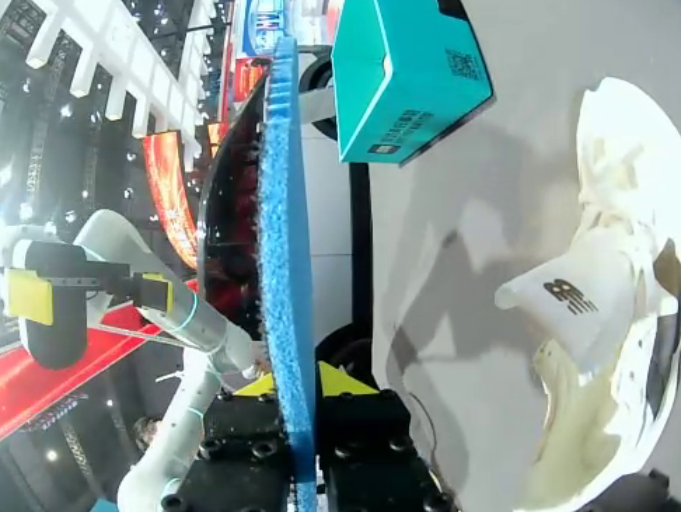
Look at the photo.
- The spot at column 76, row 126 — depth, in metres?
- Somewhere near 3.664 m.
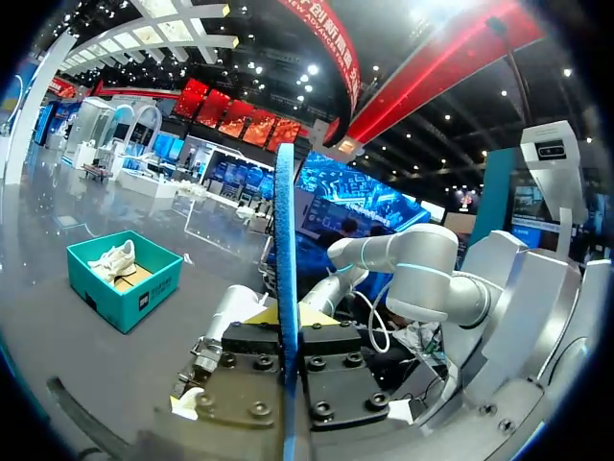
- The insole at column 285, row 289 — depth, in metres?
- Somewhere near 0.085 m.
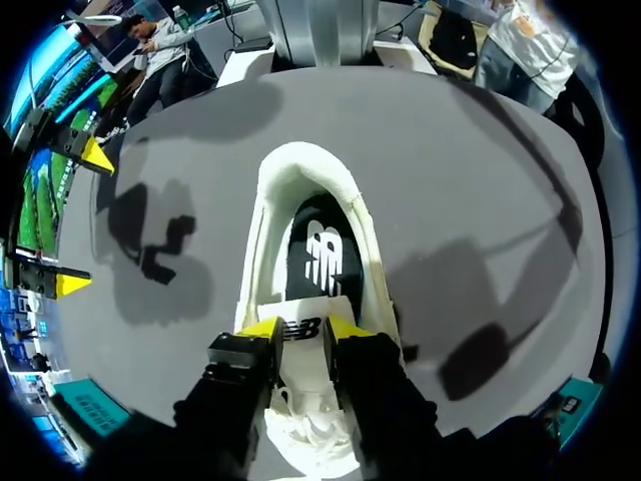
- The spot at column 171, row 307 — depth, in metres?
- Somewhere near 0.208 m.
